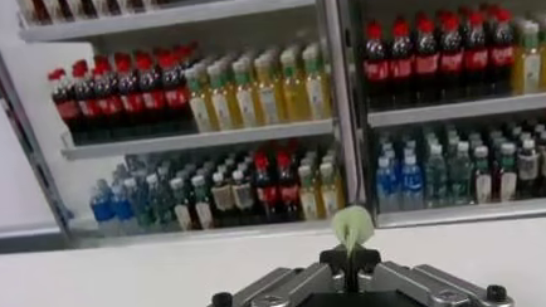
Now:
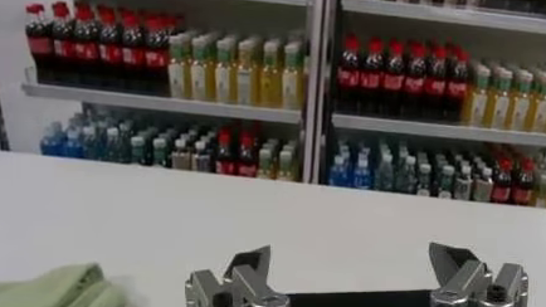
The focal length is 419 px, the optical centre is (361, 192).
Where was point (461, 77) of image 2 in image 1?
[504, 40]
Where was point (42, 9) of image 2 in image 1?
[63, 73]
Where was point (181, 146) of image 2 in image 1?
[220, 180]
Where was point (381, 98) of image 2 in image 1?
[417, 85]
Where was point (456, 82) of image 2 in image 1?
[500, 48]
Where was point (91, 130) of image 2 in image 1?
[131, 181]
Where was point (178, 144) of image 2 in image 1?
[216, 178]
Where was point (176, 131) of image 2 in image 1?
[213, 163]
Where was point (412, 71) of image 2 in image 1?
[446, 46]
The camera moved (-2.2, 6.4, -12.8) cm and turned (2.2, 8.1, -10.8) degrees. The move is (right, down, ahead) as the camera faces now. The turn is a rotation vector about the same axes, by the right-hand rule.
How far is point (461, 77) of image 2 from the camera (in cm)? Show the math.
Match in image 1: (504, 40)
Lens distortion: small
Without the rotation = (504, 40) rotated by (-2.2, -8.1, 10.8) degrees = (462, 86)
Shift in y = 86 - 77 = 9 px, too small to triangulate
Depth by eye: about 135.4 cm
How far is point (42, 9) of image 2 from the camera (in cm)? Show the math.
Match in image 1: (63, 73)
Lens distortion: small
Without the rotation = (63, 73) rotated by (-2.2, -8.1, 10.8) degrees = (-1, 12)
Shift in x = -1 - 42 = -43 px
Pixels from centre = -1 - 361 = -362 px
Depth = (focal length * move right - pixels from centre * move ahead) / shift = (419 * (-2.2) - (-362) * (-12.8)) / (-43) = (-921.8 - 4633.6) / (-43) = -5555.4 / (-43) = 129.2 cm
